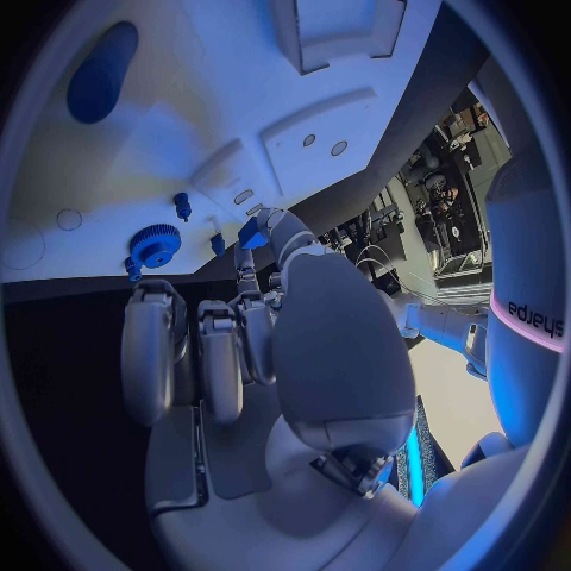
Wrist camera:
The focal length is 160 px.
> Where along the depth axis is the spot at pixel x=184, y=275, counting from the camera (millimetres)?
Around 336mm
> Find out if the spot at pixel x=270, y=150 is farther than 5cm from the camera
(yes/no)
Yes
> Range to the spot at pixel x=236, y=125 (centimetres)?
Around 9.3cm
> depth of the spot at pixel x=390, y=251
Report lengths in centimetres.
Around 119.8cm
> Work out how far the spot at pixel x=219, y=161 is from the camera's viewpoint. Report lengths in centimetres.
Around 11.0cm
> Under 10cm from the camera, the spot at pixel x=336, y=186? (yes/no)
No
